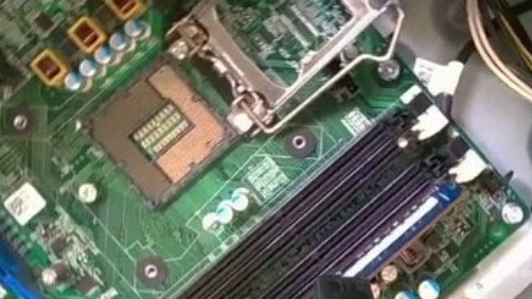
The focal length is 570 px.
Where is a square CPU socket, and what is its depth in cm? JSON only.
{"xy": [159, 129], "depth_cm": 21.6}
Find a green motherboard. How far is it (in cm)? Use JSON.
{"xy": [15, 57], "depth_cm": 21.5}
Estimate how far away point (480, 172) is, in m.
0.213
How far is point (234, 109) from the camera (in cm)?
21.5
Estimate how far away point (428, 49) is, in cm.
22.5
